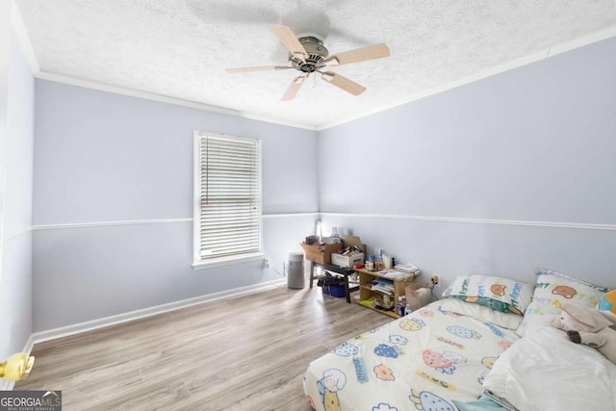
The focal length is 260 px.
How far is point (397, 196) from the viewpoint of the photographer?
3.40m

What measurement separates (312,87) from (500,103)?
192 centimetres

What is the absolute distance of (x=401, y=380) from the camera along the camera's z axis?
149 centimetres

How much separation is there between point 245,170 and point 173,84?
1389 mm

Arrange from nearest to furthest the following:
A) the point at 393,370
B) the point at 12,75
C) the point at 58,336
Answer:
the point at 393,370 → the point at 12,75 → the point at 58,336

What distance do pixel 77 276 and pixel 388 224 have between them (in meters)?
3.61

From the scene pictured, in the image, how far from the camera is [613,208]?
1980 mm

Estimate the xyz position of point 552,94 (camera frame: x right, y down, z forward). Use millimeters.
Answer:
(2144, -969, 2246)

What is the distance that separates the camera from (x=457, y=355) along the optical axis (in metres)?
1.72

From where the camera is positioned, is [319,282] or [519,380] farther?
[319,282]

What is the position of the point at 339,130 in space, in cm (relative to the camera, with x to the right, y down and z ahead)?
(51, -123, 421)

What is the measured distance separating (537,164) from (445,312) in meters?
1.58

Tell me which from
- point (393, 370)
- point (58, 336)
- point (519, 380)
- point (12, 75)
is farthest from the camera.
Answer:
point (58, 336)

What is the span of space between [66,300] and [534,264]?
4.55 m

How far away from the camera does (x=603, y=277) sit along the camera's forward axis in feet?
6.59

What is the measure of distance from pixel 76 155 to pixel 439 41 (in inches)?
142

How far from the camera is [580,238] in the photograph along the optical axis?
2.12 meters

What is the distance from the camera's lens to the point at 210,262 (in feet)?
11.3

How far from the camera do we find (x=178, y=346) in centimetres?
243

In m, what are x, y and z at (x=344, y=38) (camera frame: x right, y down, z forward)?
(0.29, -1.35, 2.07)

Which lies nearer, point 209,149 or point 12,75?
point 12,75

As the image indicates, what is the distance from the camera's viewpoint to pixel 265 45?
2.16 m
